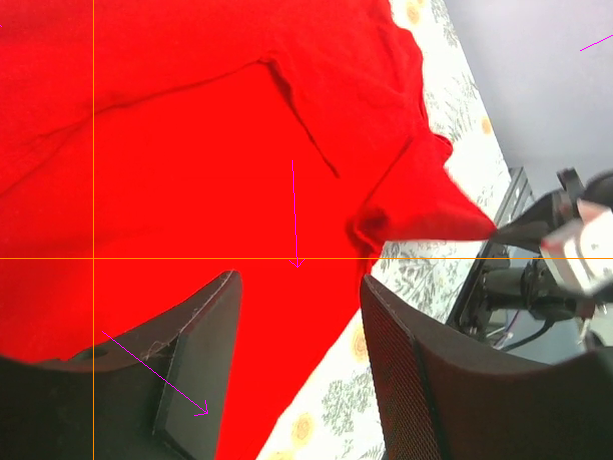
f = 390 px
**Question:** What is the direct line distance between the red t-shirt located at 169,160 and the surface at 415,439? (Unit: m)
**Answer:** 0.254

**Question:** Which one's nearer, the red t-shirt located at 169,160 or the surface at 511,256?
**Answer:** red t-shirt located at 169,160

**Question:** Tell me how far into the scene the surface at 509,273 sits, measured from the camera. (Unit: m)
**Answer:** 0.567

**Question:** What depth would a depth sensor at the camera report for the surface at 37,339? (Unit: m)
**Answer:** 0.216

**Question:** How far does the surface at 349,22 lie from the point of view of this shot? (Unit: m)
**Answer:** 0.424

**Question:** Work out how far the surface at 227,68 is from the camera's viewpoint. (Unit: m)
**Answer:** 0.317

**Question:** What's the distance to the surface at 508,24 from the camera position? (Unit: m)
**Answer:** 0.609

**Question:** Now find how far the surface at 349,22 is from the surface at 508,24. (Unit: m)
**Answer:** 0.337

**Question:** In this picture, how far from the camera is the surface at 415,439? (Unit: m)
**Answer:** 0.075

